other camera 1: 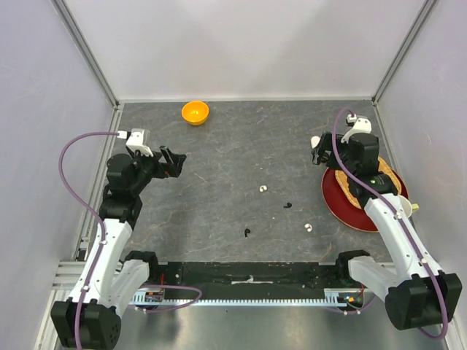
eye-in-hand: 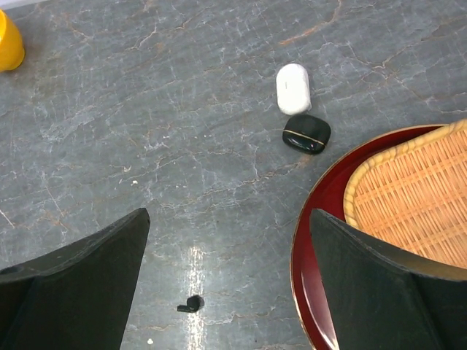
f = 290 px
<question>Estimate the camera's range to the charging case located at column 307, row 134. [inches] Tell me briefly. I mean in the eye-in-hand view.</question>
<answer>The camera is 13.0 inches from the charging case located at column 307, row 134.</answer>
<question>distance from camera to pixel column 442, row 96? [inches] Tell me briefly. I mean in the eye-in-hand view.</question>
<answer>It's roughly 12.9 inches from the lens.</answer>
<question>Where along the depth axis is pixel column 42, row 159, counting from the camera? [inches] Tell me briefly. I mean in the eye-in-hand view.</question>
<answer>Somewhere near 17.5 inches.</answer>
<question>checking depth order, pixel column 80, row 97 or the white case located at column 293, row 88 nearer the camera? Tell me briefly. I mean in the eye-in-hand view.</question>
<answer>The white case located at column 293, row 88 is closer.</answer>
